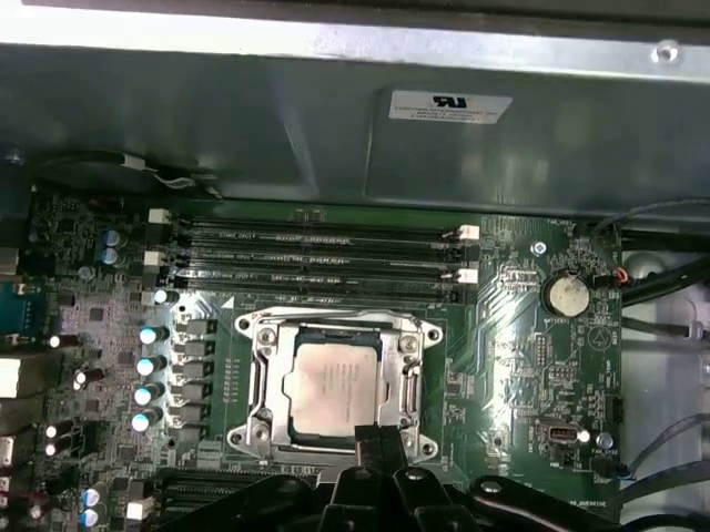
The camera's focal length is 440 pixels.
Q: At what distance from the camera does point <622, 443> appear?
A: 0.222 metres
Q: Does point <179, 492> sit beyond the 0.1 metres mark from the camera? (Y/N)
A: Y
Q: What depth would a depth sensor at the camera report for point <582, 73>?
A: 0.076 metres
Q: camera to point <377, 180> longer than camera to point <413, 232>? (Y/N)
A: N
Q: What's the camera depth reading for point <425, 268>?
A: 0.219 metres
Q: Measure point <622, 443> to point <377, 180>, straight line.
A: 0.183 metres
Q: Range to point <650, 508>?
A: 0.224 metres
